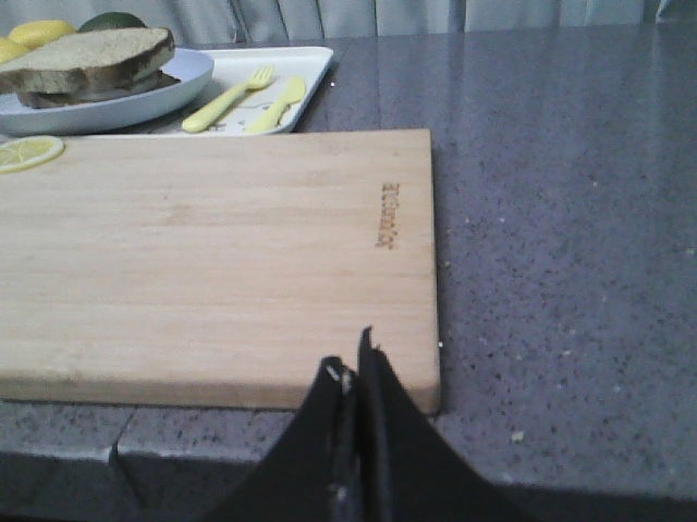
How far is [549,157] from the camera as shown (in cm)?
36.6

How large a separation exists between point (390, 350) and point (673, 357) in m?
0.111

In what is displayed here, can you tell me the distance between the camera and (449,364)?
0.214 m

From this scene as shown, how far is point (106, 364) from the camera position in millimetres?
207

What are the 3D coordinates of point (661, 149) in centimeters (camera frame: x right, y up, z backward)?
(21.1, 6.6, -36.1)

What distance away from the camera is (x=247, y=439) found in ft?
0.625

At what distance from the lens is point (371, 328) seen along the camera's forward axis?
211 mm

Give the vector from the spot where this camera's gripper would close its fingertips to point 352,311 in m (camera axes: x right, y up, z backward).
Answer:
(0.000, 0.006, -0.105)

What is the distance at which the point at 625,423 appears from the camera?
0.611 ft

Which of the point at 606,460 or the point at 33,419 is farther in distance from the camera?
the point at 33,419

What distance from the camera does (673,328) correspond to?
0.222m

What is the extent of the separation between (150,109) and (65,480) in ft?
1.049

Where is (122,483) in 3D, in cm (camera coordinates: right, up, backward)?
(-8.1, -8.6, -19.8)

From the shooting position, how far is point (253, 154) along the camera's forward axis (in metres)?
0.365

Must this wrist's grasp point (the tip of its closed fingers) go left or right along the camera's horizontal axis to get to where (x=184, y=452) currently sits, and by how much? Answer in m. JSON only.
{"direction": "left", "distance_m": 0.059}

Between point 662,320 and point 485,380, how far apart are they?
3.32 inches

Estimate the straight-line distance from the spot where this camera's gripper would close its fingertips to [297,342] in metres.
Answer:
0.095

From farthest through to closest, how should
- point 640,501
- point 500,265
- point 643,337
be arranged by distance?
point 500,265, point 643,337, point 640,501

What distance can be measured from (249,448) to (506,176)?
24.0 centimetres

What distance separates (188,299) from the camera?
23.7cm

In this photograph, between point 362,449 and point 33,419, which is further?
point 33,419

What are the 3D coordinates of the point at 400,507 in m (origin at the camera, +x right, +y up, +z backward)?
(0.006, -0.030, -0.063)

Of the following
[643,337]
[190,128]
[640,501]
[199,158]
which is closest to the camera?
[640,501]

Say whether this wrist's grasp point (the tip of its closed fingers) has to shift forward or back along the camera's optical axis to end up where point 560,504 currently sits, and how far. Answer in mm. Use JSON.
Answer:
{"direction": "forward", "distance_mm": 54}

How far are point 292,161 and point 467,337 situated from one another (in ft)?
0.588

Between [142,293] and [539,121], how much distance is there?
12.70 inches

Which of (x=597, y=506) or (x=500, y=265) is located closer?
(x=597, y=506)
